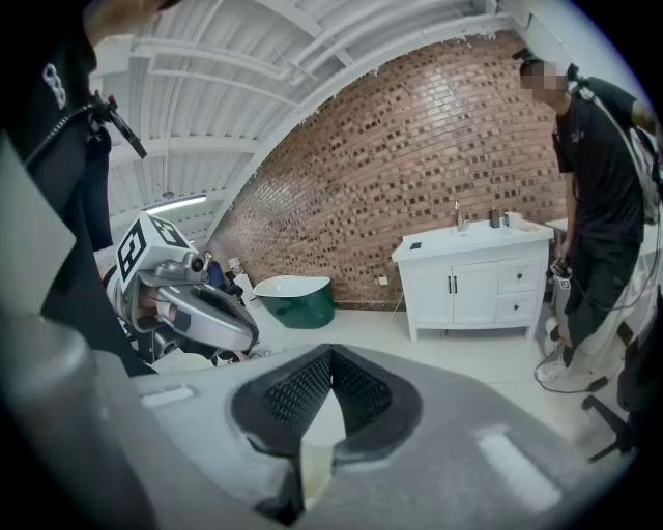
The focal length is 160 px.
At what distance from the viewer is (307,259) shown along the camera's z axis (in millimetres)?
2250

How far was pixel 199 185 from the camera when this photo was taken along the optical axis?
2.435 metres

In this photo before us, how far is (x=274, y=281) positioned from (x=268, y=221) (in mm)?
1008

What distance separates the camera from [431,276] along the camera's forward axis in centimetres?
94.2

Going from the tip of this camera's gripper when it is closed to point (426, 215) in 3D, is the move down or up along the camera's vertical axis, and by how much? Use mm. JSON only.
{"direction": "up", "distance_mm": 503}

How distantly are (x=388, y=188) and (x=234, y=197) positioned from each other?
3.158 metres

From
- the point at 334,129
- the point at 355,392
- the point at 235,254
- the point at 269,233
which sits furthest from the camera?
the point at 235,254

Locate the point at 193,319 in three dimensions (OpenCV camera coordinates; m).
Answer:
(-0.119, 0.044, 0.102)

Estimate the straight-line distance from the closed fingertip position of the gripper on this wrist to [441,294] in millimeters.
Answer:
1121

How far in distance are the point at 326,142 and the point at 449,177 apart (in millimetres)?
1263

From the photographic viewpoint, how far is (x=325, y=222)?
1.835 meters

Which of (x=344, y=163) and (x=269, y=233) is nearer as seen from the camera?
(x=344, y=163)

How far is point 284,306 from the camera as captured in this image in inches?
75.05

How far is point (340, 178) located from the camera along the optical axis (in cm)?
152.4

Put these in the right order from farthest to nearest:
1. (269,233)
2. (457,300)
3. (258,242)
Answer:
(258,242), (269,233), (457,300)

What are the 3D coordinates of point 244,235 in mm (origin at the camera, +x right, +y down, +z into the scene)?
(-1919, -690, 3091)

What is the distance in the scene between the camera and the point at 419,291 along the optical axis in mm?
1027

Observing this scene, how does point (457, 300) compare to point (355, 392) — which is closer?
point (355, 392)

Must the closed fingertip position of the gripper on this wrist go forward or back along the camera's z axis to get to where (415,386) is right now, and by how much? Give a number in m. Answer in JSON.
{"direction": "back", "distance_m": 0.049}

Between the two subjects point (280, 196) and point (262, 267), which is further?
point (262, 267)

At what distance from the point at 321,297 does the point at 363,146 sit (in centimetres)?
167.7

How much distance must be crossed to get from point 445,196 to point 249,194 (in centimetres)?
297.7

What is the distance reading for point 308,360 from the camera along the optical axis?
8.6 cm

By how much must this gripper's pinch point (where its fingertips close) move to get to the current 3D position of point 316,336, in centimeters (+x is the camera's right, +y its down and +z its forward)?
(-20.0, 78.4, 167.5)

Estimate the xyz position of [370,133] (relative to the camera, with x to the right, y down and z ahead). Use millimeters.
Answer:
(339, -1247, 1171)

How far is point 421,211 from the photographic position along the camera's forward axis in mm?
1225

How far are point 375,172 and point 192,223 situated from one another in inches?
211.24
